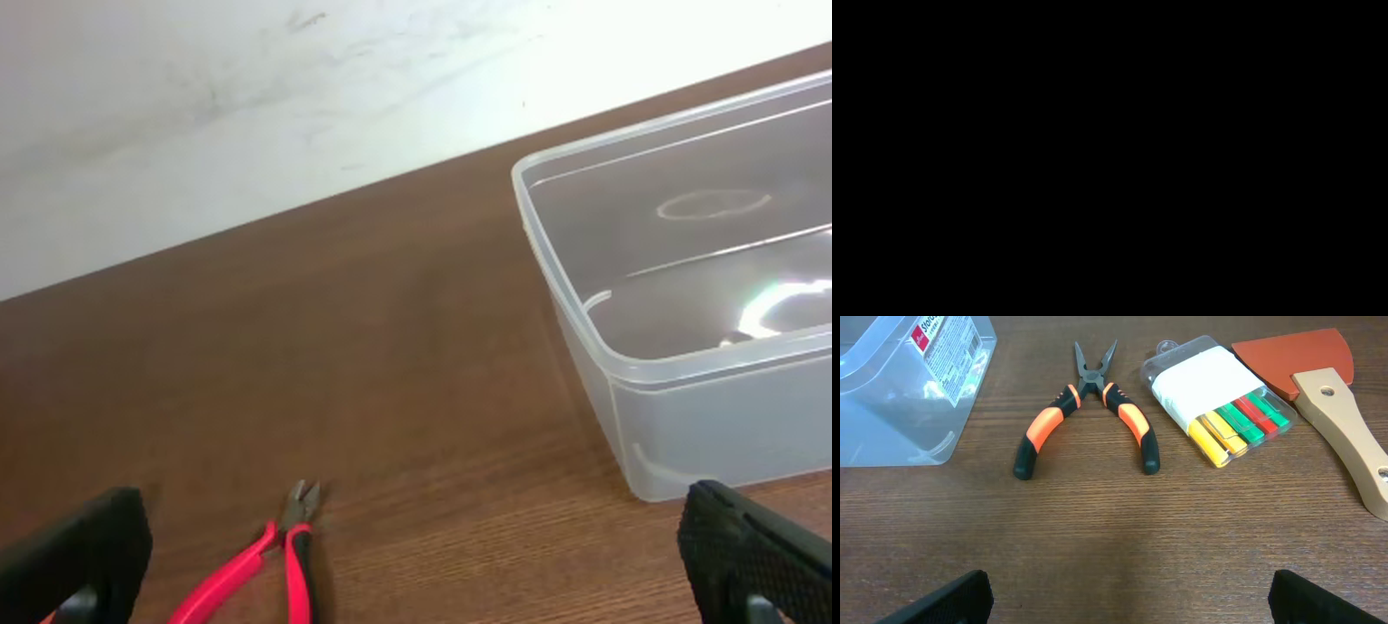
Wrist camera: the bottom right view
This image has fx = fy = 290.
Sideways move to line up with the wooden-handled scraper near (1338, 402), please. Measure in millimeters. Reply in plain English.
The left/right displacement of the wooden-handled scraper near (1338, 402) relative to the tool tip is 161 millimeters right.
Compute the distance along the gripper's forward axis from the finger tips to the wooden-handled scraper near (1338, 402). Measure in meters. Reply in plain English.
The along-axis distance from the fingertips to the wooden-handled scraper near (1338, 402) works out to 0.157 meters.
